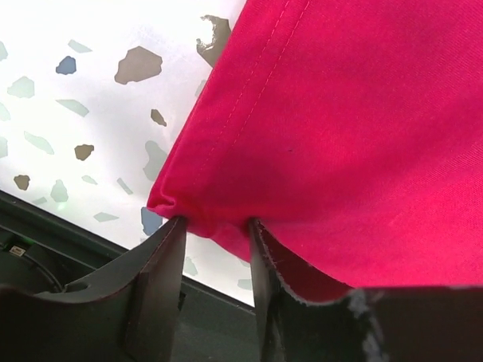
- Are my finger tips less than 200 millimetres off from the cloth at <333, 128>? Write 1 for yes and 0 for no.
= 1
